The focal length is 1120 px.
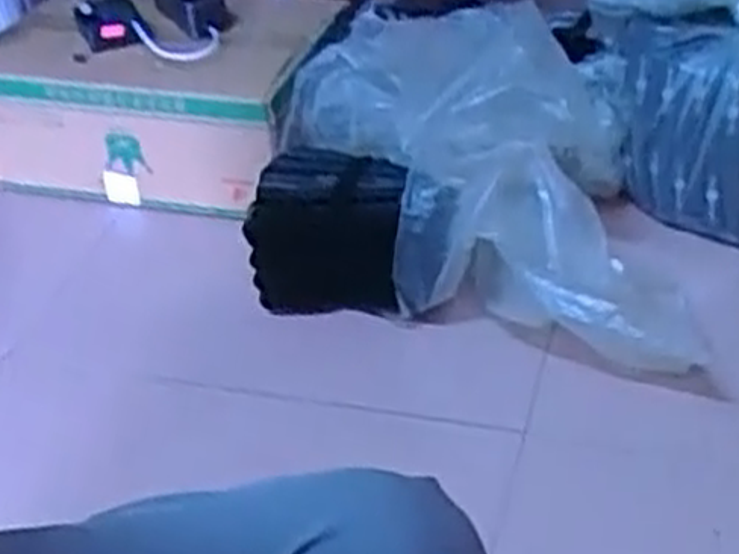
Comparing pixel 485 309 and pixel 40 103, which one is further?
pixel 40 103

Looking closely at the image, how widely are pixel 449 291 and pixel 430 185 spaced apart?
12.4cm

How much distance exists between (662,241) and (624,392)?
316 mm

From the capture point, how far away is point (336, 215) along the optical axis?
51.42 inches

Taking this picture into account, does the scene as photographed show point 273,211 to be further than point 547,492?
Yes

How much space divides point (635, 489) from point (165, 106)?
2.340 feet

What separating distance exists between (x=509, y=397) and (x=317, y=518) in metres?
0.81

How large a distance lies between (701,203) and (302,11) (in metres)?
0.59

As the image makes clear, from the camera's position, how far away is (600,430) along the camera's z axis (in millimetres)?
1119

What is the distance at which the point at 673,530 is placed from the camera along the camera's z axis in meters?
1.06

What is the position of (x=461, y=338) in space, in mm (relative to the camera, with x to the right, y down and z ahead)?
(106, 71, 1275)

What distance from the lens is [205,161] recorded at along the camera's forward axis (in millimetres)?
1402

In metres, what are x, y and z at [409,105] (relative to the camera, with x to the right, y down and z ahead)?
(0.051, -0.206, 1.376)

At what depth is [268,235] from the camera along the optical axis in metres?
1.35

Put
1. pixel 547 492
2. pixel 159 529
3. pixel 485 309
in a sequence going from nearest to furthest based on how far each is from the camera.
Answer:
pixel 159 529, pixel 547 492, pixel 485 309

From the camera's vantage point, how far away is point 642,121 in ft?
4.46

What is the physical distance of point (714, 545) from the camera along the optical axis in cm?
104.3

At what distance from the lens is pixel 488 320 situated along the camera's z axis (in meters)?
1.24

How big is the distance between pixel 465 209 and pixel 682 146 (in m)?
0.34

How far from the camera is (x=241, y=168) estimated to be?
138.1cm

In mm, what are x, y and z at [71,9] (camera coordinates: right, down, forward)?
(-373, -337, 1498)

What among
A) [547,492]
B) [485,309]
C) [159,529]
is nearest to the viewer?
[159,529]

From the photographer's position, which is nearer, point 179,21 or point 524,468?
point 524,468
